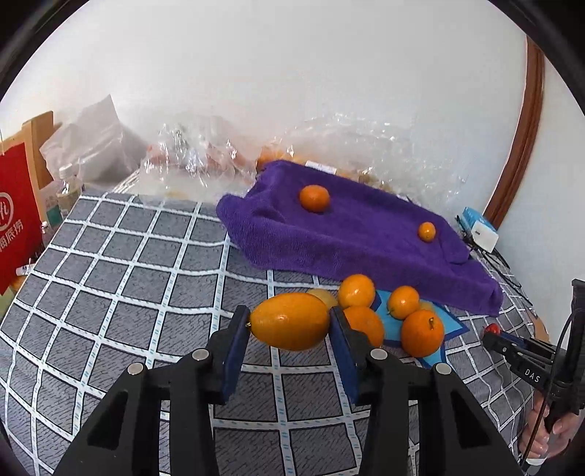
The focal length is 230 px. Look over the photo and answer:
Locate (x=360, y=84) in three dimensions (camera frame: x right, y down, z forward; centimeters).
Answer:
(15.4, -36.5, 36.4)

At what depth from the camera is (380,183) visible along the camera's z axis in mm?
396

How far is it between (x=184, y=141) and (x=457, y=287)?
1.366ft

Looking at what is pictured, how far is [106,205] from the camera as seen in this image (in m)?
0.19

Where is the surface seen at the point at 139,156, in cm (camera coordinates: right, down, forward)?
(-38.0, -24.8, 43.9)

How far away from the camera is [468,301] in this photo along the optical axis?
216mm

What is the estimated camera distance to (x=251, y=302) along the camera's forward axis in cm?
17.1

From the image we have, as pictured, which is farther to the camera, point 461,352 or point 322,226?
point 322,226

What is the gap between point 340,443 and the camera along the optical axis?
0.320 ft

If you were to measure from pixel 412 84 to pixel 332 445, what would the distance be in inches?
24.46

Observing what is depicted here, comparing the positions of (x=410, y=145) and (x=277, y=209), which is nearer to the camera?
(x=277, y=209)

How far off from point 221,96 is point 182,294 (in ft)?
1.42

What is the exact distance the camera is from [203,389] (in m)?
0.06

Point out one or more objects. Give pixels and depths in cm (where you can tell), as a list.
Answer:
- red paper bag [16,219]
- oval orange kumquat [291,321]: 10.2 cm

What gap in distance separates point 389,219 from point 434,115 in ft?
1.11

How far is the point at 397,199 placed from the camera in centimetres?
36.3

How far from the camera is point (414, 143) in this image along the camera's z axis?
1.446 feet

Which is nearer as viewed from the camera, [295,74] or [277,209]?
[277,209]
